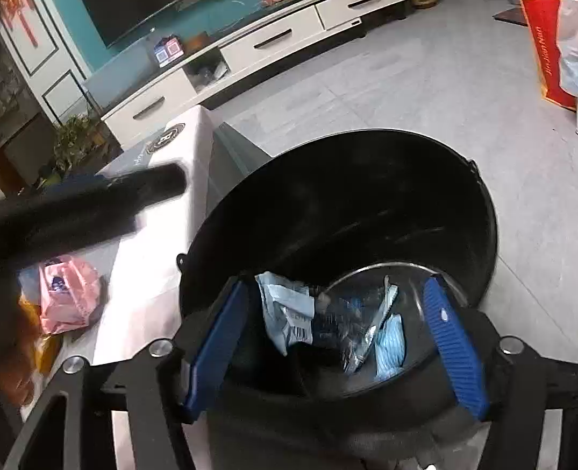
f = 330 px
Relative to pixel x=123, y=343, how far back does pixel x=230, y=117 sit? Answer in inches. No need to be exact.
About 55in.
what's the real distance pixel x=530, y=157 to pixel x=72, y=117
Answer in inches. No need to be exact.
About 96in.
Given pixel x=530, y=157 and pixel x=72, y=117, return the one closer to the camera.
Pixel x=530, y=157.
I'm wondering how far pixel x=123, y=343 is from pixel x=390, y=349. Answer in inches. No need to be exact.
About 10in.
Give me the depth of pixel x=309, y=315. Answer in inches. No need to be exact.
About 12in.
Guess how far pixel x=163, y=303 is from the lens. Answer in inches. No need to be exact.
About 10in.
